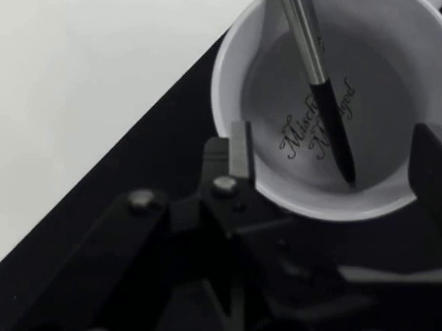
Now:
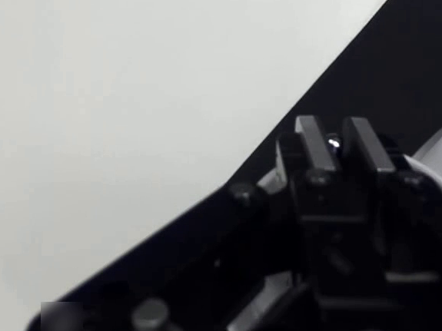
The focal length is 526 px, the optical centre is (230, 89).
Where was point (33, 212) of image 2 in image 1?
[47, 55]
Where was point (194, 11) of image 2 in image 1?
out of view
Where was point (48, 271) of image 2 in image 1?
[62, 107]
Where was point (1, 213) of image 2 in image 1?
[18, 56]
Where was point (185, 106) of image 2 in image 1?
out of view
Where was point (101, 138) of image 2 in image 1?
out of view
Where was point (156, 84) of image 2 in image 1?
out of view
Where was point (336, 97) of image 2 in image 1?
out of view
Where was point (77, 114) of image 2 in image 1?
out of view
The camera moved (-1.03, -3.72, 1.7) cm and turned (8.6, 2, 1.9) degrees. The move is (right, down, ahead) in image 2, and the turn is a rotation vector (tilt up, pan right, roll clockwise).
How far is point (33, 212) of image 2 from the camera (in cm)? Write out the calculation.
Same point in image 1: (47, 55)
Lens distortion: small
Without the rotation = (47, 55) rotated by (-8.6, -2, -1.9) degrees = (26, 141)
Disparity in y = 141 − 212 = -71 px
Pixels from centre = 141 − 89 = 52 px
Depth = (focal length × move down − pixels from centre × move ahead) ÷ disparity = (526 × (-3.72) − 52 × 1.7) ÷ (-71) = (-1956.72 − 88.4) ÷ (-71) = -2045.12 ÷ (-71) = 28.8 cm
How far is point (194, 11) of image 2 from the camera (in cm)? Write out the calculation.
Same point in image 1: out of view, so can't triangulate
Estimated depth ≈ 31.4 cm
